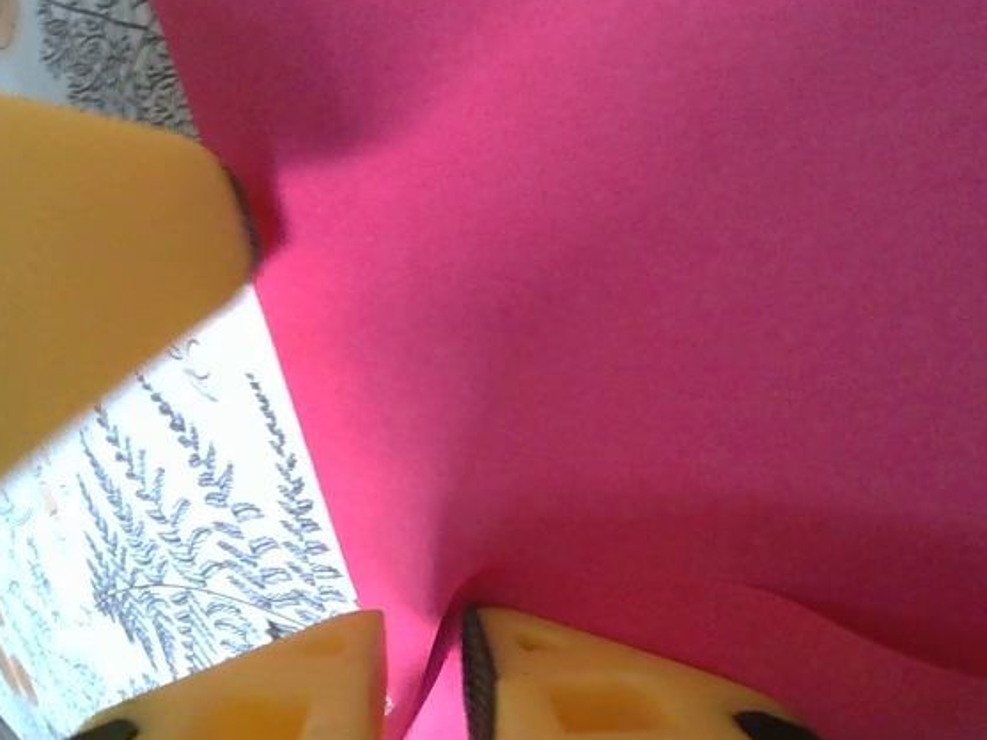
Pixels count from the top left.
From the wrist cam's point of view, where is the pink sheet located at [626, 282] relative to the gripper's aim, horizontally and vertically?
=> right: 1.7 centimeters and up: 5.3 centimeters
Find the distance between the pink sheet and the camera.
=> ~6.3 centimeters
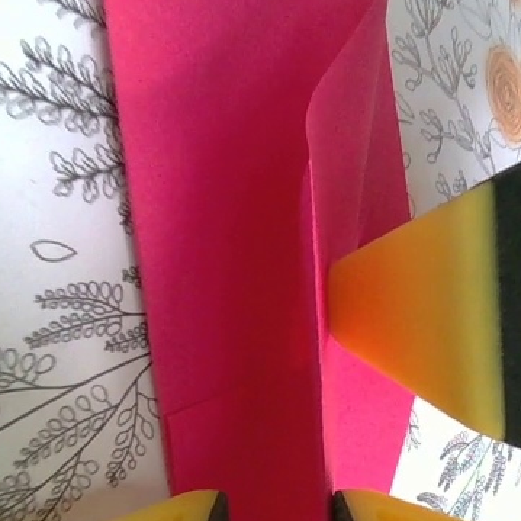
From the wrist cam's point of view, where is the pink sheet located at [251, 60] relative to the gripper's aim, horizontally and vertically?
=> left: 0.6 centimeters and up: 6.7 centimeters
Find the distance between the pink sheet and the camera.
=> ~11.9 centimeters
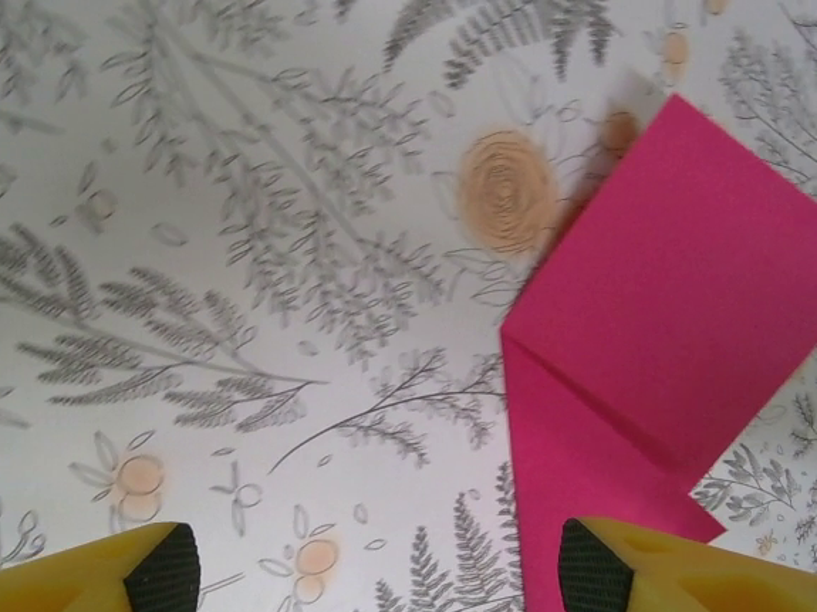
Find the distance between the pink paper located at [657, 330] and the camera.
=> ~19.0 centimeters
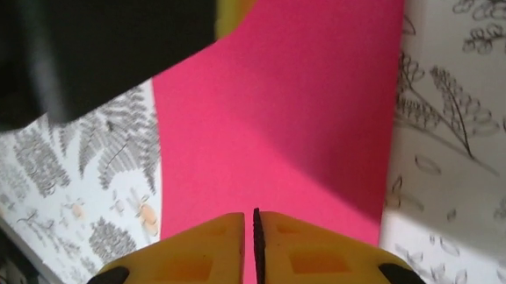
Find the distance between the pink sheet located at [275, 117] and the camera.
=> ~11.1 centimeters
